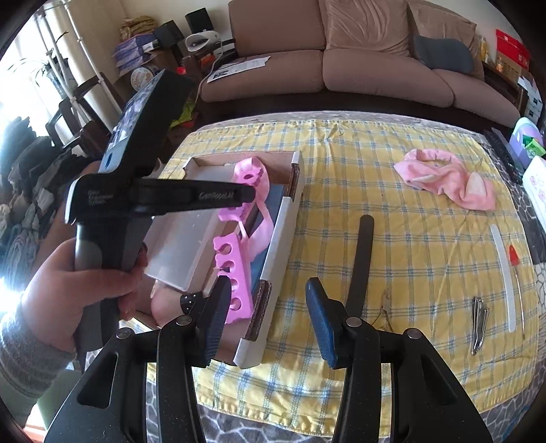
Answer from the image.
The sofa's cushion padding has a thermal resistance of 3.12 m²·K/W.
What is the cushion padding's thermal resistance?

3.12 m²·K/W

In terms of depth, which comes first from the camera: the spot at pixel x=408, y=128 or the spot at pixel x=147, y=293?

spot at pixel x=147, y=293

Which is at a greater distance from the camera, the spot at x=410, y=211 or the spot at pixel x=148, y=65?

spot at pixel x=148, y=65

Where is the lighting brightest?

The left edge is brightest, where light glares in.

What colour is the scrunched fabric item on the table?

It is pink.

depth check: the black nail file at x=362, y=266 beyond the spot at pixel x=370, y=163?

No

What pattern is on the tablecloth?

A checked pattern

